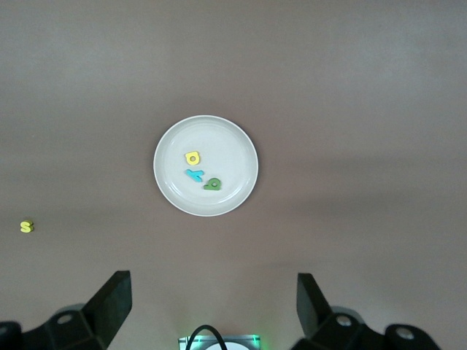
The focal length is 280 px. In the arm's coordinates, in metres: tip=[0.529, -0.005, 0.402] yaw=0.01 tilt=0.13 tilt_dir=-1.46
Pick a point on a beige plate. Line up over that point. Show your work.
Beige plate: pixel (237, 146)
Spot straight below the gripper: (224, 157)
Offset right in the picture ≈ 0.024 m
Offset up in the picture ≈ 0.022 m
Picture right, in the arm's axes = (cos(yaw), sin(yaw)) = (cos(0.01), sin(0.01)) = (1.000, 0.010)
Picture up, in the arm's axes = (-sin(yaw), cos(yaw)) = (-0.010, 1.000)
Move = offset right · picture right + offset up · picture up = 0.024 · (1.000, 0.010) + 0.022 · (-0.010, 1.000) = (0.024, 0.022) m
Target = tip + move = (0.529, -0.005) + (0.024, 0.022) = (0.553, 0.017) m
Length of the move = √(0.024² + 0.022²) = 0.033 m
Lined up already (within 0.02 m)? 0.033 ≥ 0.02, so no
